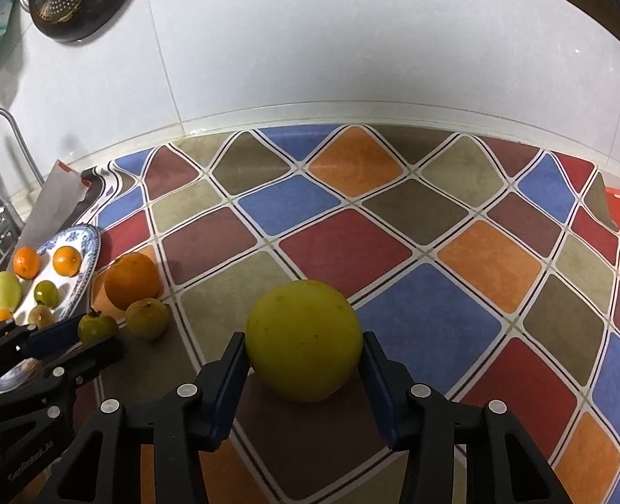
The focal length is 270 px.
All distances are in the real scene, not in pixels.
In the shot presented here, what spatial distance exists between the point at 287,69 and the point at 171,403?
0.284 metres

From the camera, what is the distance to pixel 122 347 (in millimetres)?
142

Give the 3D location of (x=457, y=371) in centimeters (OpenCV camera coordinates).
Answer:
(7.6, 6.0, 11.6)

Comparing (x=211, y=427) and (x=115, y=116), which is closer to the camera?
(x=211, y=427)

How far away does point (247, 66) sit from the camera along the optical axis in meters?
0.230

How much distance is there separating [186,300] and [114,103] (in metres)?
0.308

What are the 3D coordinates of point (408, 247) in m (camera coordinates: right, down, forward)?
(0.068, -0.003, 0.181)

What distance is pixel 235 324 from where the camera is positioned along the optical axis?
0.151 metres

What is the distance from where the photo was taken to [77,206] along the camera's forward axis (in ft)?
0.995

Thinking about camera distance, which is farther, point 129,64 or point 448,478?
point 129,64

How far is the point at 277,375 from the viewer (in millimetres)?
95

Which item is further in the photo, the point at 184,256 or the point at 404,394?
the point at 184,256

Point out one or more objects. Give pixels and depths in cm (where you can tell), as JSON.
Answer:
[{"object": "white wall", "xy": [344, 48], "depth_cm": 20.8}, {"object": "brownish fruit", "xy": [147, 319], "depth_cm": 13.5}, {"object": "tap", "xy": [11, 123]}, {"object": "large yellow fruit", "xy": [305, 341], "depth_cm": 9.3}, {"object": "chequered bench", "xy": [388, 243], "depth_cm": 18.5}, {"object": "blue-patterned plate", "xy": [89, 248], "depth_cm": 20.9}]

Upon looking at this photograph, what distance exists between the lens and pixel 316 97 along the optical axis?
0.251 metres

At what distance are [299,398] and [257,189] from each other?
0.200 metres

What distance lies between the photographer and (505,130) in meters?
0.223

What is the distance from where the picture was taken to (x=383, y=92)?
23.6 cm

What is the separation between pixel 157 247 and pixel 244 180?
0.109 metres
